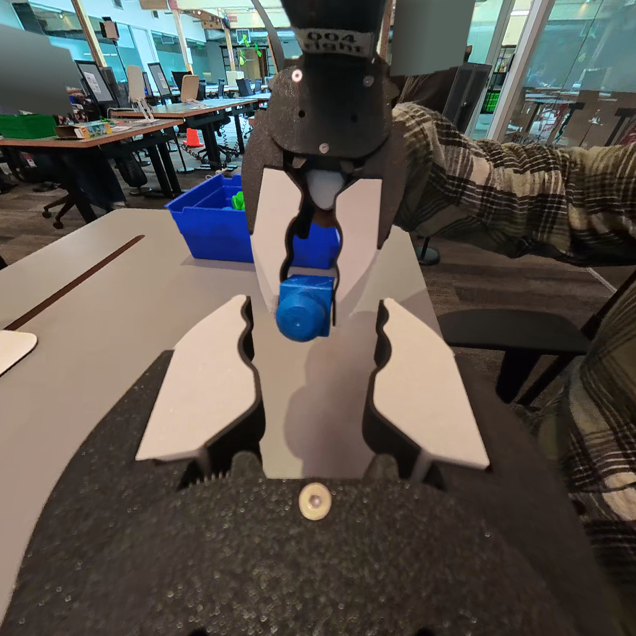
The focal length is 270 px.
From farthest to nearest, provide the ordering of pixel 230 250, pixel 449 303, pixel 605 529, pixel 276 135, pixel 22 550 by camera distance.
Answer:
1. pixel 449 303
2. pixel 230 250
3. pixel 605 529
4. pixel 22 550
5. pixel 276 135

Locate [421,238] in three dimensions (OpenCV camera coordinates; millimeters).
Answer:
(865, -664, 2224)

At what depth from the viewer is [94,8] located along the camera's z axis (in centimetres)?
494.6

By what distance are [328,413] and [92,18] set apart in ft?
27.915

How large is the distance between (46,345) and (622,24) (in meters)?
4.195

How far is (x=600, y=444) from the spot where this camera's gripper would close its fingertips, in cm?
31.5

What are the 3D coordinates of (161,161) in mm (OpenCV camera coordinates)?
(-1690, -1697, 2887)

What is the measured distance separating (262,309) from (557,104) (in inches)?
158.24

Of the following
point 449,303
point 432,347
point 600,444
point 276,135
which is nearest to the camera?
point 432,347

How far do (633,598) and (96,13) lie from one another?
28.741 feet

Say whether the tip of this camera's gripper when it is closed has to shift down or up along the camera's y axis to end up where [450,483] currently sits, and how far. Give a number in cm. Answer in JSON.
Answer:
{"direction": "down", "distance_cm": 4.5}

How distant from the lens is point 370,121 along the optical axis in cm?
15.0

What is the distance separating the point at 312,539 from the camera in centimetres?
4.5

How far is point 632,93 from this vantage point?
2006 mm

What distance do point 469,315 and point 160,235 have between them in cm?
64.9

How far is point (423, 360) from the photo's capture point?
0.088 m

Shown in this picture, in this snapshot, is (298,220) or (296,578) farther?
(298,220)

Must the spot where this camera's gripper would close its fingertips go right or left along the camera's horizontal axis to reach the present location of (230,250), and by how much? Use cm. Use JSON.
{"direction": "left", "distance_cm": 15.8}

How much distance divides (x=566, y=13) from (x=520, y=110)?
0.749 m

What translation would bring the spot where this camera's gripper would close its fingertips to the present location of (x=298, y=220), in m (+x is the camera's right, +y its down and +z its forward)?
(-0.012, -0.052, 0.025)

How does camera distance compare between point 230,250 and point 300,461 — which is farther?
point 230,250

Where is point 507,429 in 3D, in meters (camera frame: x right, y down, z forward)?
(0.048, 0.028, 0.068)

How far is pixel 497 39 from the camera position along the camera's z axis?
3.455 metres

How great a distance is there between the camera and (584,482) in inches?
9.90

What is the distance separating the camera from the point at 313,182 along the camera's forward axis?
17.7cm

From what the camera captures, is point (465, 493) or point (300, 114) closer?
point (465, 493)

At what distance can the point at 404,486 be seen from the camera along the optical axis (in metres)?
0.052
